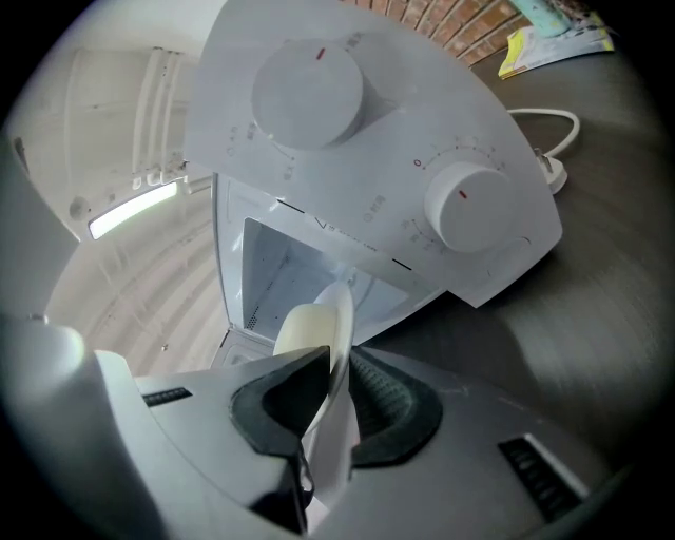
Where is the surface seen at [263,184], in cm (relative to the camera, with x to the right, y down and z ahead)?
(-4.0, -4.4, 7.3)

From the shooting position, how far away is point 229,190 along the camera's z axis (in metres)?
0.105

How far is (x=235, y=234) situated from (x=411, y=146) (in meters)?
0.156

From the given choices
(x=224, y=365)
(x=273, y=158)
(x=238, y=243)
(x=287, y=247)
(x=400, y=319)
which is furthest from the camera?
(x=287, y=247)

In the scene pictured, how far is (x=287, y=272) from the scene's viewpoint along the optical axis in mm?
455

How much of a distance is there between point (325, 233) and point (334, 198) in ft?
0.168

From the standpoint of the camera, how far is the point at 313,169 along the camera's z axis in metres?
0.064

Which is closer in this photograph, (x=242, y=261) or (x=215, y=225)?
(x=215, y=225)

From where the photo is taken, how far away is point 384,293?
0.203 meters

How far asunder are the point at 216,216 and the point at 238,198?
37 mm

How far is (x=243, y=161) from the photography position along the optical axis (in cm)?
6.3

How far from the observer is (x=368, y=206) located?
75 millimetres

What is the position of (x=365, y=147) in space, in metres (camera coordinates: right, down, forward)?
(0.010, -0.049, 0.054)

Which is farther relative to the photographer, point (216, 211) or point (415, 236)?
point (216, 211)

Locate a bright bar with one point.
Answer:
(133,211)

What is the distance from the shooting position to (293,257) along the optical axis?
493 mm

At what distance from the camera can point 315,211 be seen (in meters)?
0.083
